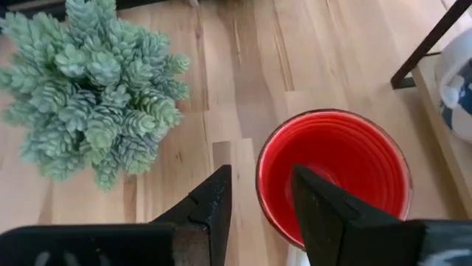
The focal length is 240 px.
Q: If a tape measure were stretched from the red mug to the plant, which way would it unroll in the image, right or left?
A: left
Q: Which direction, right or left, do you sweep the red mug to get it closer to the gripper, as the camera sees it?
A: left
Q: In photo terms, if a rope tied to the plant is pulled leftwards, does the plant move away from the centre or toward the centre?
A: away from the centre
